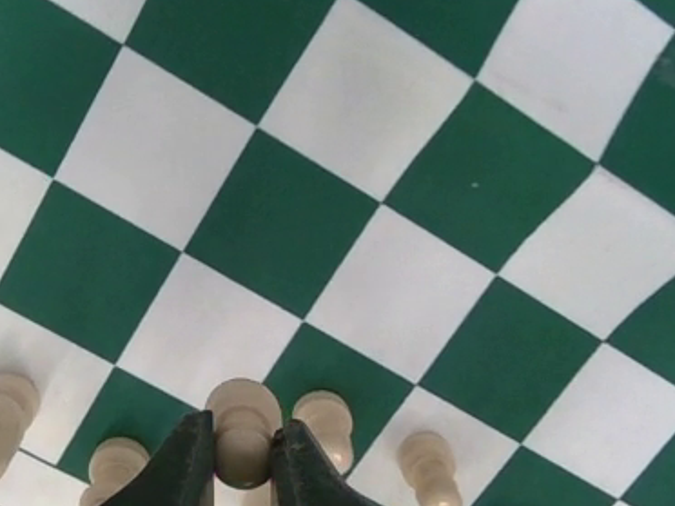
Query: Work out how far the point at [84, 367] is from the camera's viewpoint. Report lengths in centimetres. Round it.
Result: 21 cm
Query: I want to know how far the point at [84, 367] is from the point at [2, 349]. Report lengths in centimetres. Round it.
Result: 2 cm
Query: What's the depth to the point at [421, 450] in centimetres? Round it.
Result: 22 cm
Query: Quick sanity check: the point at [300, 155] more than 40 cm out from the camera? Answer yes or no.
Result: no
Query: How far is the point at [606, 53] from me, looking through this camera in centimetres? Round it.
Result: 20 cm
Query: Distance from the point at [300, 155] to the point at [421, 450] in centimetres? Round it.
Result: 9 cm
Query: Need depth of the point at [2, 349] from the camera. Report lengths in centimetres. Round it.
Result: 20 cm
